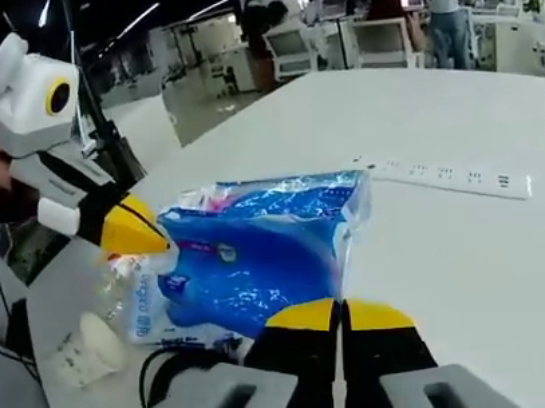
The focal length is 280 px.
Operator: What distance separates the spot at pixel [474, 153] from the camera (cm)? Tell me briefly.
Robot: The spot at pixel [474, 153] lies at roughly 34.3cm from the camera.
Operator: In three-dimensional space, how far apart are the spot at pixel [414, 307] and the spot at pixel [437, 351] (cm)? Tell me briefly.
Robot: The estimated distance from the spot at pixel [437, 351] to the spot at pixel [414, 307] is 4.9cm.
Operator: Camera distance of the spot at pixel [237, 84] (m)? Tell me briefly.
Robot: The camera sees the spot at pixel [237, 84] at a depth of 4.229m.
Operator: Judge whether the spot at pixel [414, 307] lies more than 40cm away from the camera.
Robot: no
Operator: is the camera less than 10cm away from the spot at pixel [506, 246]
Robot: no
